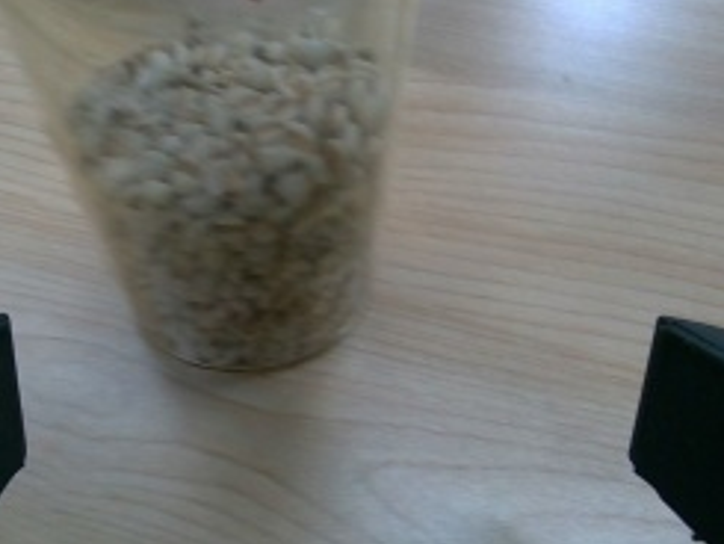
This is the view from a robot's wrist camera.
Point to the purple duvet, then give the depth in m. I can't tell, because I don't see any purple duvet.
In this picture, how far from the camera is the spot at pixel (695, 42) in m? About 0.227 m from the camera.
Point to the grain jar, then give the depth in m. (234, 170), 0.100 m
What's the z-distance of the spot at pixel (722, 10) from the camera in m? It's 0.239 m away.
